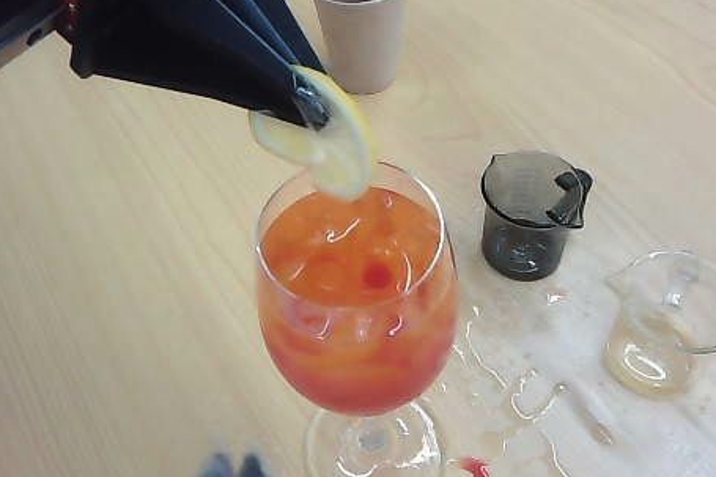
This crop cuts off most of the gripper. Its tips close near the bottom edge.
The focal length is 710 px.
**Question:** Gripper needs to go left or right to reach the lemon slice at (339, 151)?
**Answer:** Right.

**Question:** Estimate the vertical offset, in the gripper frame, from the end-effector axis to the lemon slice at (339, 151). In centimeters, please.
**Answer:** Down: 3.1 cm.

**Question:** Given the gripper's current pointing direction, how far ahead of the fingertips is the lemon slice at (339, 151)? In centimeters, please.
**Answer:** 14.6 cm.

